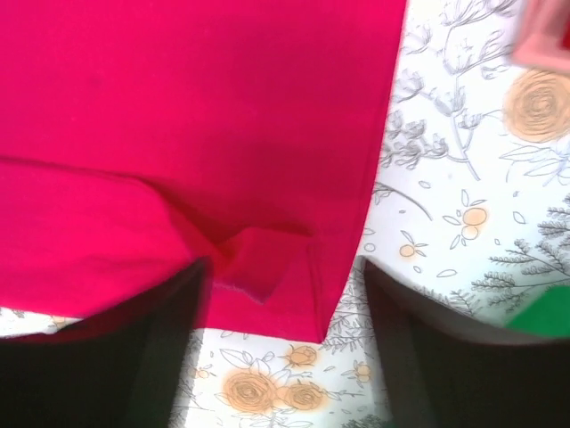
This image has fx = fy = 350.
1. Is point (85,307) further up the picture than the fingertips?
no
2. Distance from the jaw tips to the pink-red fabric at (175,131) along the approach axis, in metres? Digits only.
0.084
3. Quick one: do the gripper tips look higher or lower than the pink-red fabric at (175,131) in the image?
lower
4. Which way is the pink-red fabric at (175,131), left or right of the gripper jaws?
left
